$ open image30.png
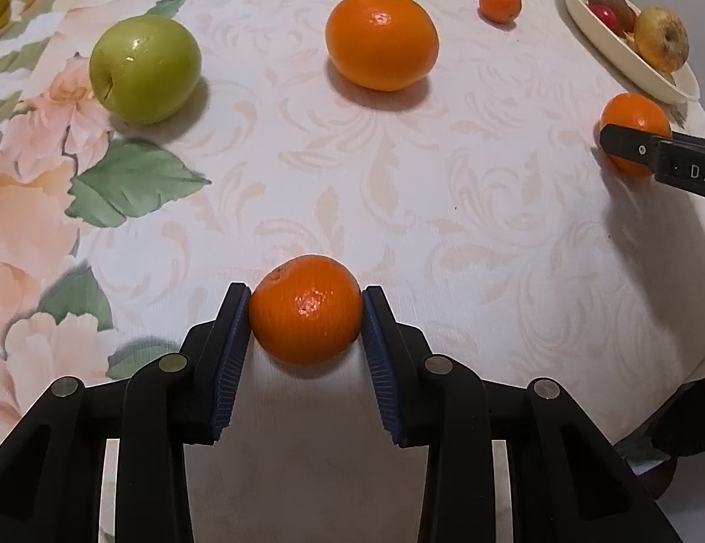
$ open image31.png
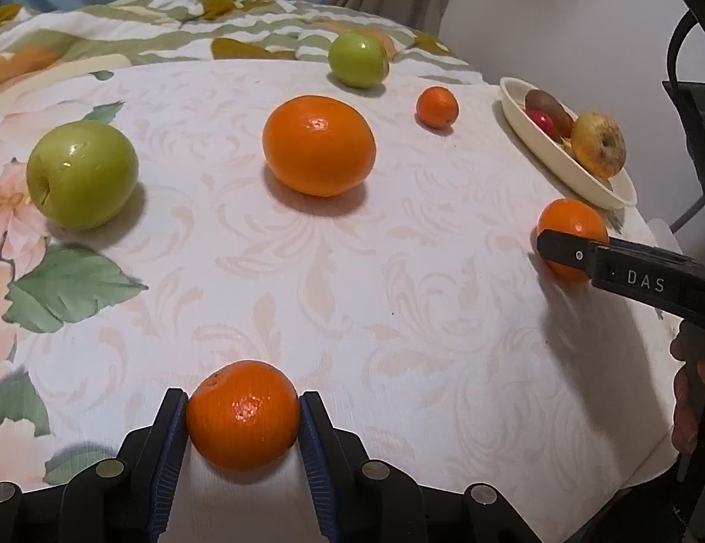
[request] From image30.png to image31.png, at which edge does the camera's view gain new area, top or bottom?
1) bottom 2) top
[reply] 2
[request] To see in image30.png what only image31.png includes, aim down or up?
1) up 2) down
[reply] 1
